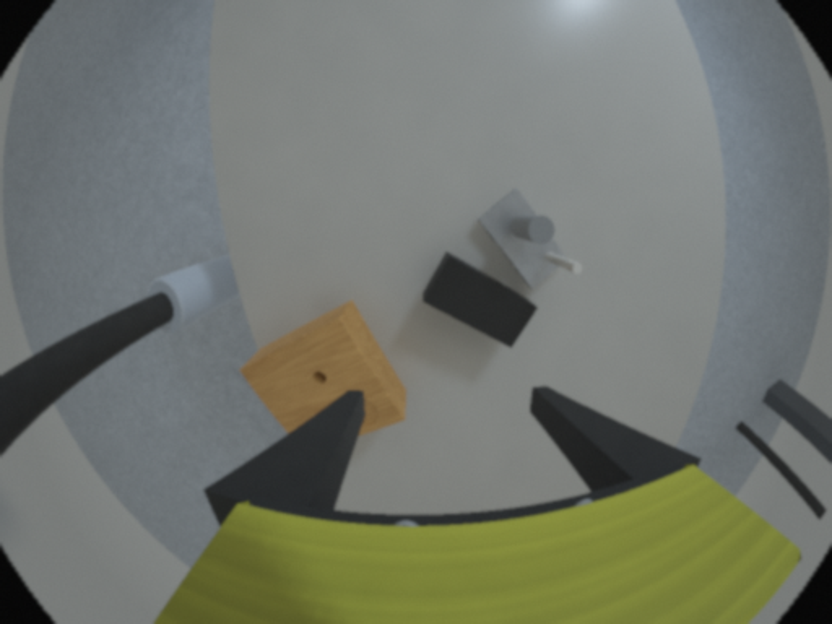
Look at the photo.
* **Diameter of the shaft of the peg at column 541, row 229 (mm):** 28 mm
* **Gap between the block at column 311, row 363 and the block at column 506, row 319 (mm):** 79 mm
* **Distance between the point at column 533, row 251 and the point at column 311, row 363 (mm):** 281 mm
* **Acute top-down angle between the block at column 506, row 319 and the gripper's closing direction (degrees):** 28 deg
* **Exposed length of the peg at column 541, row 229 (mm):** 56 mm
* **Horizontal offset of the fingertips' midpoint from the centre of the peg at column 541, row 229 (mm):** 125 mm
